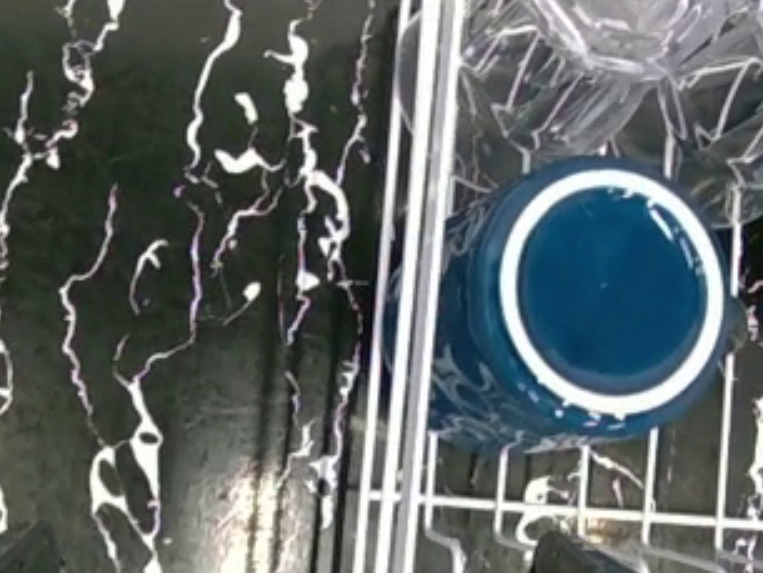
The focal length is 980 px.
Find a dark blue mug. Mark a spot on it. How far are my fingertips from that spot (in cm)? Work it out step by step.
Where the fingertips would meet: at (298, 556), depth ≈ 14.9 cm
Dark blue mug: at (584, 314), depth ≈ 27.7 cm
Ahead = object depth - fingertip depth = 27.7 - 14.9 = 12.8 cm
Right of the fingertips ≈ 7.9 cm
Down from the fingertips ≈ -5.2 cm
Total distance = √(ahead² + right² + down²) = √(12.8² + 7.9² + (-5.2)²) = 15.9 cm
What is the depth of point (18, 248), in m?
0.341
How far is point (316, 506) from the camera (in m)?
0.364
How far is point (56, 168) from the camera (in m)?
0.344
